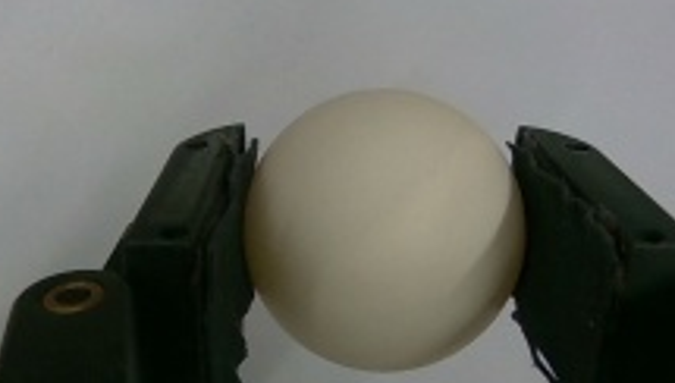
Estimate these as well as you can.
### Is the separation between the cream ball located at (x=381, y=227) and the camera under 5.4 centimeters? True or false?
false

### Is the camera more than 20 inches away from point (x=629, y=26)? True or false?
false

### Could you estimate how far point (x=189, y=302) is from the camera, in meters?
roughly 0.077 meters

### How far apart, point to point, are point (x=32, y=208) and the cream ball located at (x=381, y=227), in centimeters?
roughly 14.2 centimeters

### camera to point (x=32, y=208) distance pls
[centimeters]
roughly 18.5 centimeters

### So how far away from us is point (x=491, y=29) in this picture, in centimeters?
roughly 20.9 centimeters

